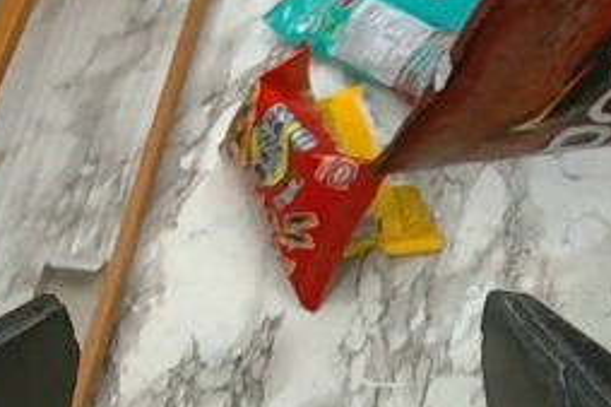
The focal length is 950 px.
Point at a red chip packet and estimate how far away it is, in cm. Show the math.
Pixel: (316, 191)
Edges: (257, 80), (344, 249)
Span in the image = √((344 - 257)² + (249 - 80)²) = 190 px
Real span ≈ 11.1 cm
Depth = focal length · real span / span in the image = 950 · 11.1 / 190 = 55.5 cm
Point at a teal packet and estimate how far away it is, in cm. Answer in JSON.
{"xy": [386, 6], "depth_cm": 64.7}
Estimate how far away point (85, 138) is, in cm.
67.7
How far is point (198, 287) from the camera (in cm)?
60.0
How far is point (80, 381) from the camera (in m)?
0.55
